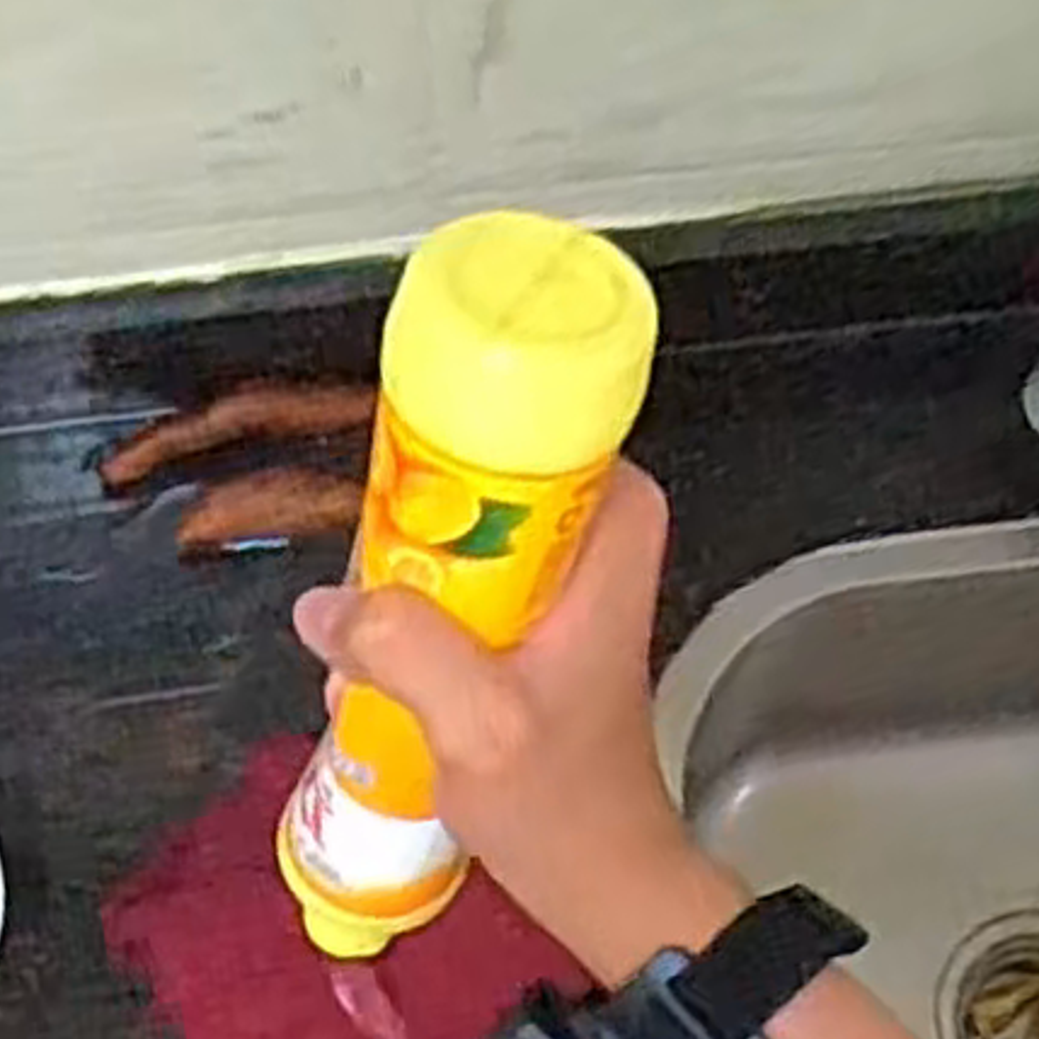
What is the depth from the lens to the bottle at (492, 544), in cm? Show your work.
Edge pixels: (549, 217), (364, 961)
Actual size across the view ~ 17.6 cm
Apparent size = sqrt((549 - 364)**2 + (961 - 217)**2) = 767 px
Focal length ~ 1670 px
Distance = focal length * actual size / apparent size = 1670 * 17.6 / 767 = 38.3 cm
